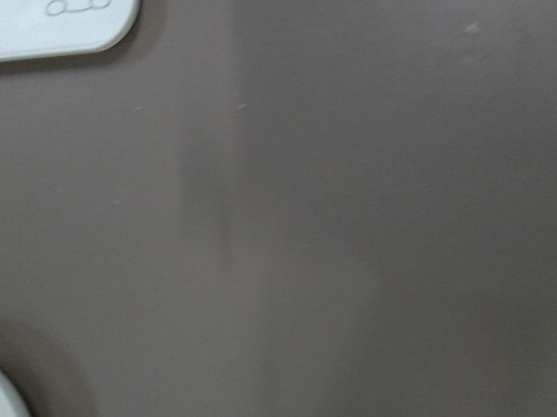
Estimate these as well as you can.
Which of point [438, 288] and point [47, 118] is the camera farther from?
I think point [47, 118].
Work out how far point [540, 105] is from point [47, 118]. Round it.
roughly 0.33 metres
I want the one farther from the camera, point [206, 114] or point [515, 181].
Point [206, 114], by depth.
